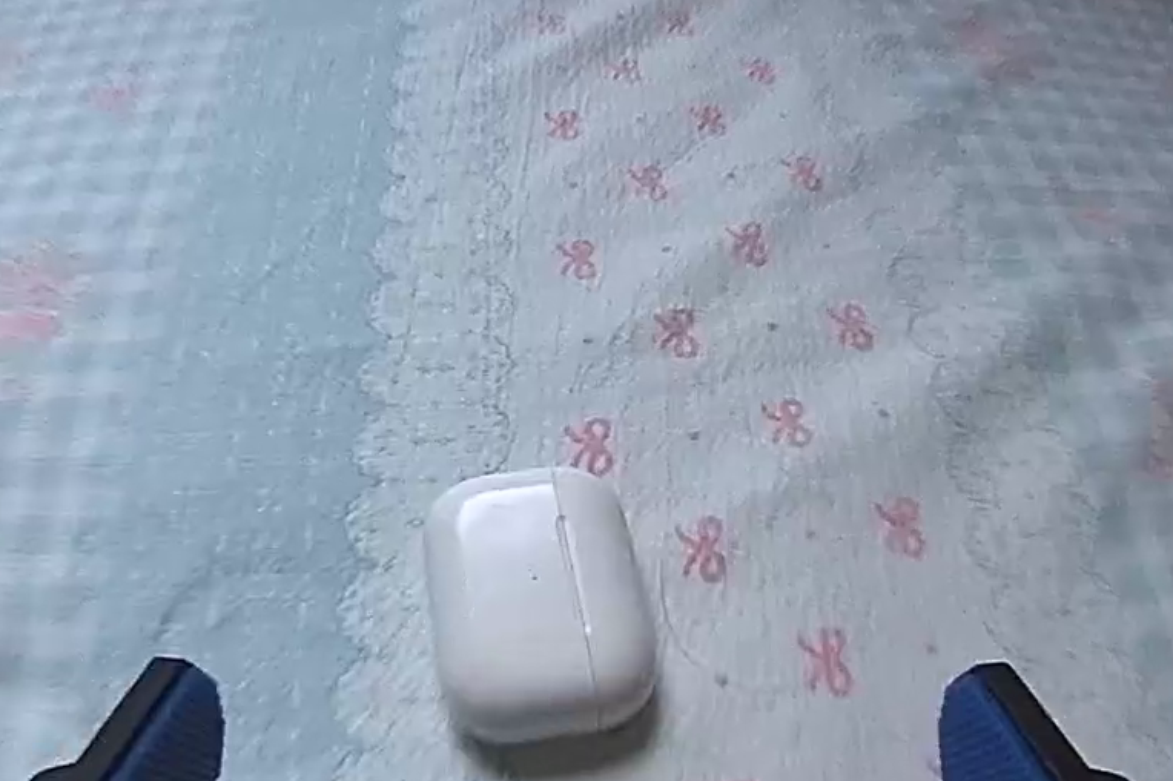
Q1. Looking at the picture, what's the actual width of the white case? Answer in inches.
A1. 1.8 inches

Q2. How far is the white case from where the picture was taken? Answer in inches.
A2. 7.4 inches

